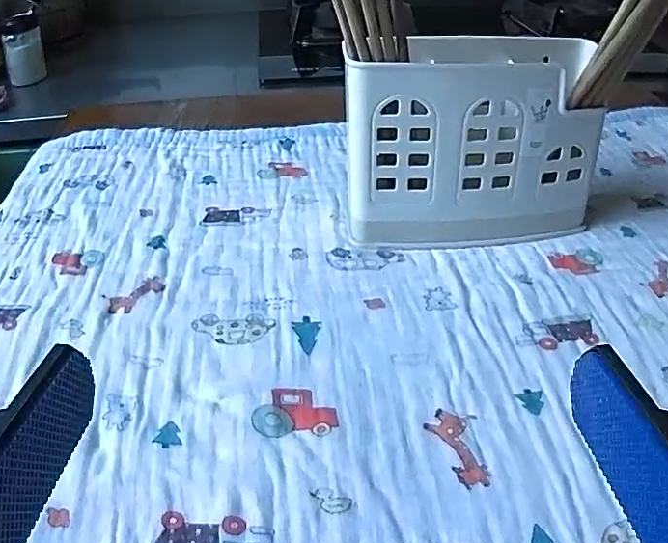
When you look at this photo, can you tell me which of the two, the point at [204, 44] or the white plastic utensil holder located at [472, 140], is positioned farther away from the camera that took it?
The point at [204, 44].
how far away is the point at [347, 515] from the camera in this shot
Approximately 26.7 centimeters.
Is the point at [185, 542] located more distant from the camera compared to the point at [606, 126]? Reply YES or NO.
NO.
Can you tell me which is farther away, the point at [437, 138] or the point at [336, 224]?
The point at [336, 224].
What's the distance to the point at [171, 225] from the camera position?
Approximately 47.1 centimeters.
